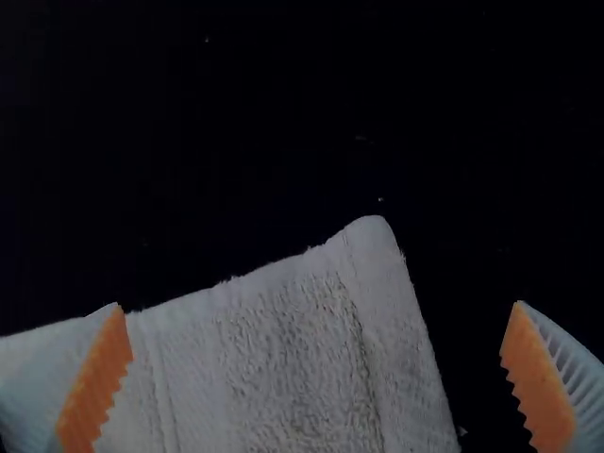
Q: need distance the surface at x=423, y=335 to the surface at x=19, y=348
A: 173 millimetres
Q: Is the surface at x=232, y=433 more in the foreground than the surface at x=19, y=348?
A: yes
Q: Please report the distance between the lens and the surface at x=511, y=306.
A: 120 millimetres
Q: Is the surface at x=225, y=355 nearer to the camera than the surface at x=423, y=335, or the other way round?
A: the surface at x=423, y=335
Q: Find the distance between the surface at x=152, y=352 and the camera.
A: 160 millimetres
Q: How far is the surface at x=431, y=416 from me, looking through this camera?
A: 121 millimetres
